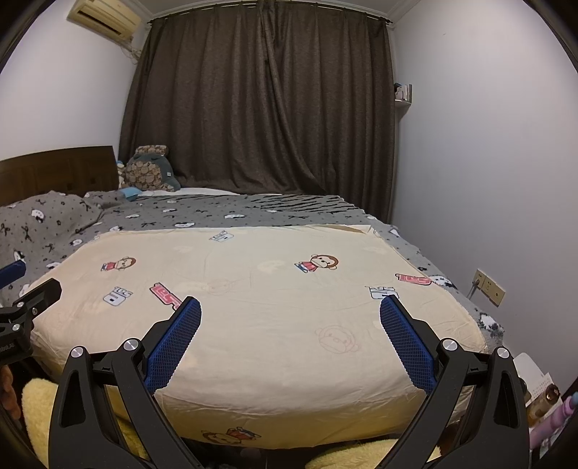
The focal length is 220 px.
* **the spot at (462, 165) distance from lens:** 3.5 ft
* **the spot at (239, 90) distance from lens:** 4.9 ft
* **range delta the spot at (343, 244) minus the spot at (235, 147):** -3.1 ft
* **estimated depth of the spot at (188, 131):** 5.4 ft
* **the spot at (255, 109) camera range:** 5.2 ft
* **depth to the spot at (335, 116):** 5.5 ft
